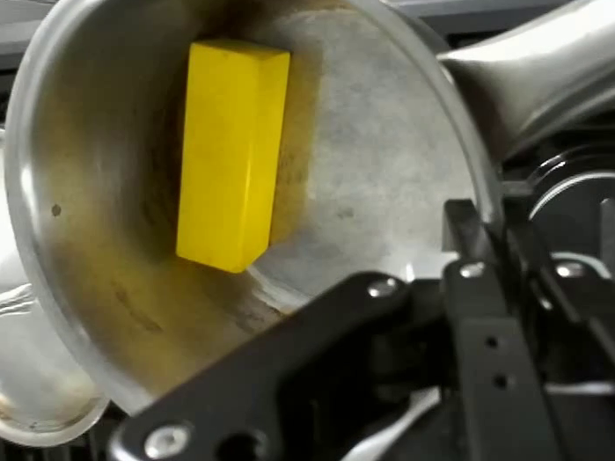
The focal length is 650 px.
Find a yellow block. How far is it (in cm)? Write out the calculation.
Pixel: (228, 157)
Edge pixels: (218, 269), (240, 44)
Size in the image = sqrt((240 - 218)^2 + (269 - 44)^2) = 226 px
Real size ≈ 8.1 cm
Depth = focal length * real size / size in the image = 650 * 8.1 / 226 = 23.3 cm
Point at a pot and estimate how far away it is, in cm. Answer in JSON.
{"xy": [374, 121], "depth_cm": 21.6}
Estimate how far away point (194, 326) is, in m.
0.231
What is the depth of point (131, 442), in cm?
8.3
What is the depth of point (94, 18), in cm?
18.1
